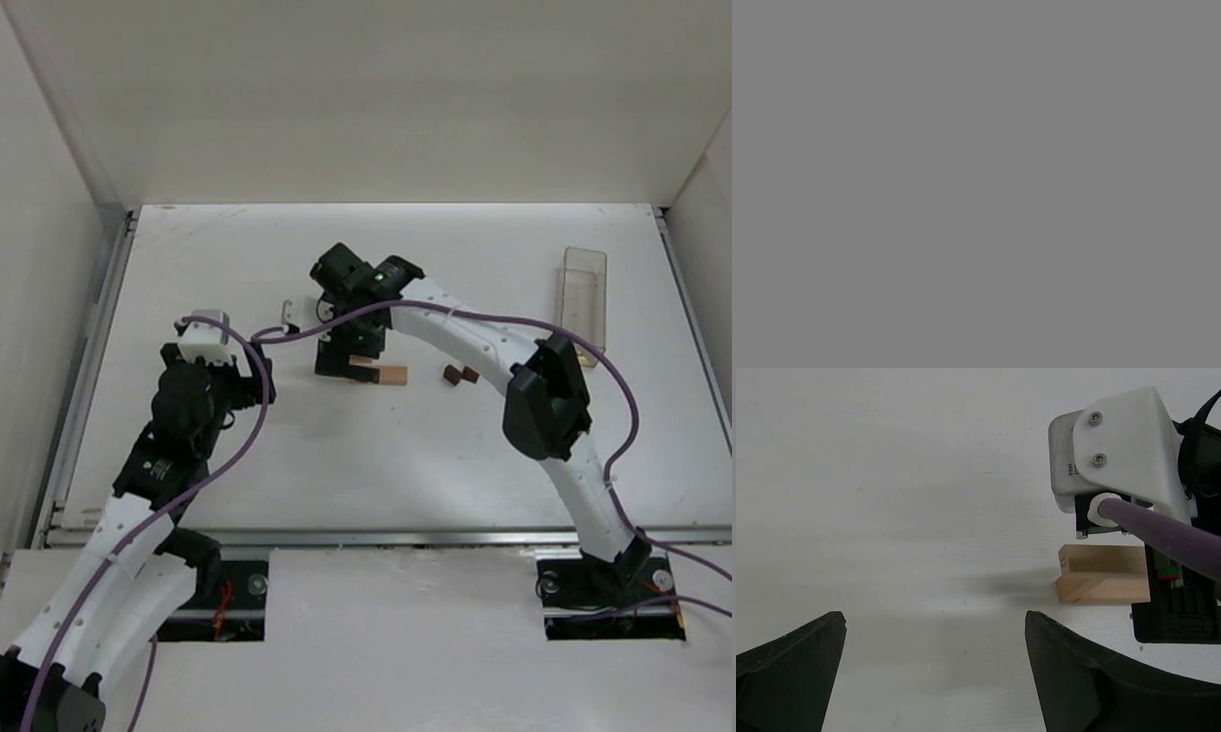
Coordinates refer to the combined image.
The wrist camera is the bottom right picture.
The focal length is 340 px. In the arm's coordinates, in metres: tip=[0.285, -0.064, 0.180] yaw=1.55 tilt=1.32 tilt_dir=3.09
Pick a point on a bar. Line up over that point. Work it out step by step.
Bar: at (1104, 577)
Going straight down, the gripper lands at: (918, 678)
Offset right in the picture: about 0.146 m
Offset up in the picture: about 0.068 m
Picture right, in the arm's axes = (cos(yaw), sin(yaw)) = (cos(1.55), sin(1.55)) = (0.021, 1.000)
Picture up, in the arm's axes = (-sin(yaw), cos(yaw)) = (-1.000, 0.021)
Move = offset right * picture right + offset up * picture up = 0.146 * (0.021, 1.000) + 0.068 * (-1.000, 0.021) = (-0.065, 0.147) m
Goal = tip + move = (0.285, -0.064) + (-0.065, 0.147) = (0.220, 0.083) m
Length of the move = sqrt((-0.065)^2 + 0.147^2) = 0.161 m
Lined up to begin with (within 0.02 m)? 0.161 >= 0.02, so no
